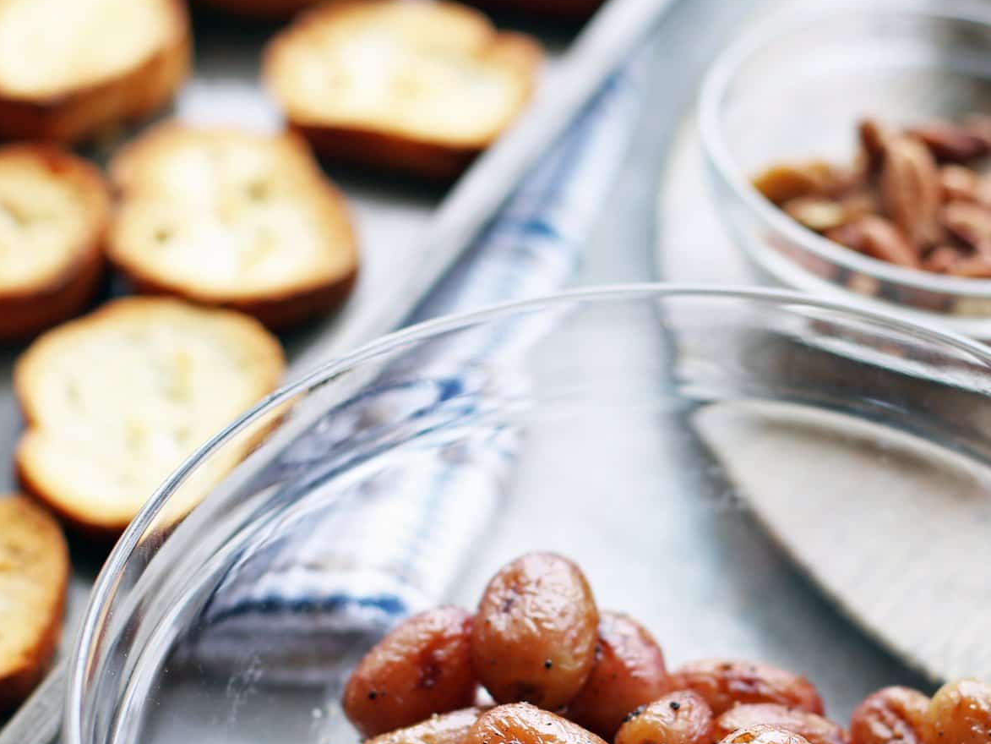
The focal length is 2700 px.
Prompt: From where this photo was taken, how far away is the clear glass bowl @ (931, 82), in inches? Return JSON.
Response: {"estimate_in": 24.5}

Prompt: Which is the more faraway one, pixel (189, 95) or pixel (269, 504)? Return JSON.
Response: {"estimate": "pixel (189, 95)"}

Prompt: What is the depth value of the blue striped cloth @ (424, 481), in inches? Return JSON.
Response: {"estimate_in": 19.3}

Prompt: How much distance separates the camera from pixel (46, 596), in inches? Return JSON.
Response: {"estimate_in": 19.3}

Prompt: Find the distance between pixel (140, 332) and the camera. [inches] Return JSON.
Response: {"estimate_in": 21.5}

